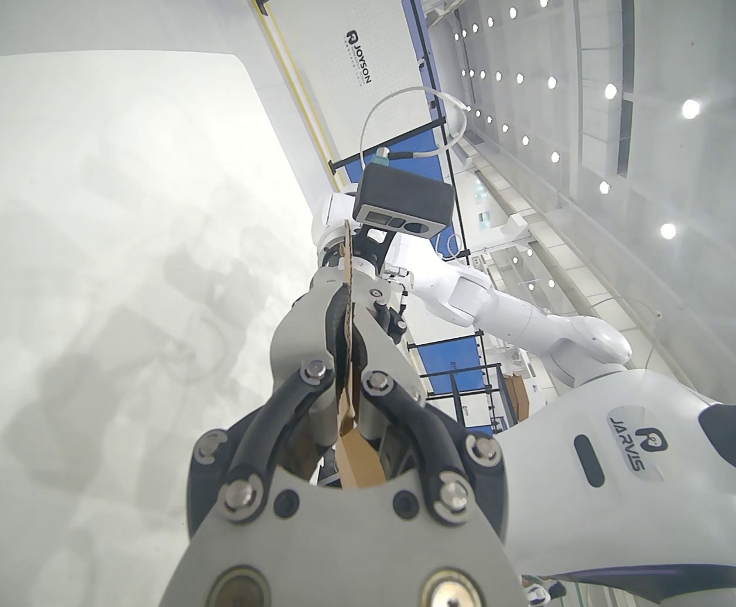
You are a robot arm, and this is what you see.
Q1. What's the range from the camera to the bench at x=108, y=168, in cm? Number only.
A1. 22.5

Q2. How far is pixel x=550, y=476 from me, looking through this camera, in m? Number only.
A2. 0.401

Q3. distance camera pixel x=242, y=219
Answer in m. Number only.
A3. 0.403

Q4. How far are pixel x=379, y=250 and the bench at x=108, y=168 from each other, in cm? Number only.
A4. 26.0

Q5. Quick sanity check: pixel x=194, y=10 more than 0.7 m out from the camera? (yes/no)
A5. Yes

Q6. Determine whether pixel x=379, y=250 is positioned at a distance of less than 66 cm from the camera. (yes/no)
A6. Yes

